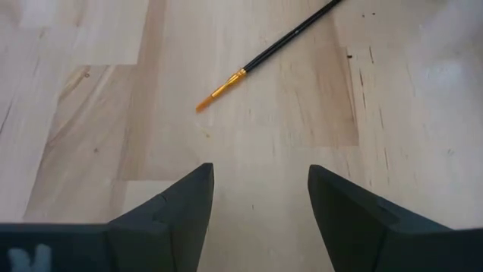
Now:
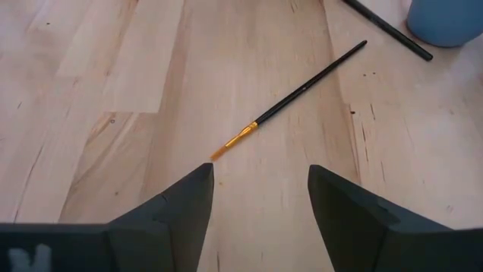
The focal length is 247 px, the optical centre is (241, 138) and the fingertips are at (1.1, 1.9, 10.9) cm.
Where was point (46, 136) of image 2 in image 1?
[15, 93]
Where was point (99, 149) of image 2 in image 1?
[74, 105]
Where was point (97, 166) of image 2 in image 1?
[74, 122]
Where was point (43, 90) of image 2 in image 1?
[6, 41]
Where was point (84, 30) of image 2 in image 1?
out of view
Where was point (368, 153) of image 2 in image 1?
[366, 100]
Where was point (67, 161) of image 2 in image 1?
[41, 118]
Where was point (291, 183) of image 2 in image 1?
[283, 134]
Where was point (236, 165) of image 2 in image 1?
[224, 116]
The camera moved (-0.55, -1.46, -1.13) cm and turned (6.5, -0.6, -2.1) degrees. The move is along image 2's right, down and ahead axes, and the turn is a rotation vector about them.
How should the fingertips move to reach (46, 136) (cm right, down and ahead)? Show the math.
Same point in image 1: (15, 93)
Lens distortion: small
Without the rotation = (15, 93) rotated by (-6.5, 0.6, 2.1) degrees = (24, 114)
Shift in x = 24 − 46 = -22 px
Pixels from centre = 24 − 241 = -217 px
Depth = (focal length × move right − pixels from centre × move ahead) / shift = (247 × (-0.55) − (-217) × (-1.13)) / (-22) = (-135.85 − 245.21) / (-22) = -381.06 / (-22) = 17.3 cm
Right of the camera = (x − centre x) × depth / focal length = (46 − 241) × 17.3 / 247 = -13.7 cm
Down from the camera = (y − centre y) × depth / focal length = (136 − 138) × 17.3 / 247 = -0.1 cm
From the fingertips = (right, down, depth) − fingertips = (-13.7, -0.1, 17.3) − (1.1, 1.9, 10.9) = (-14.8, -2.0, 6.4) cm
Is that point where the fingertips would close? no
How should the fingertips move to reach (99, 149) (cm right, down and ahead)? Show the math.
Same point in image 1: (74, 105)
Lens distortion: small
Without the rotation = (74, 105) rotated by (-6.5, 0.6, 2.1) degrees = (80, 127)
Shift in y = 127 − 149 = -22 px
Pixels from centre = 127 − 138 = -11 px
Depth = (focal length × move down − pixels from centre × move ahead) / shift = (247 × (-1.46) − (-11) × (-1.13)) / (-22) = (-360.62 − 12.43) / (-22) = -373.05 / (-22) = 17.0 cm
Right of the camera = (x − centre x) × depth / focal length = (99 − 241) × 17.0 / 247 = -9.8 cm
Down from the camera = (y − centre y) × depth / focal length = (149 − 138) × 17.0 / 247 = 0.8 cm
From the fingertips = (right, down, depth) − fingertips = (-9.8, 0.8, 17.0) − (1.1, 1.9, 10.9) = (-10.9, -1.1, 6.1) cm
Is that point where the fingertips would close? no
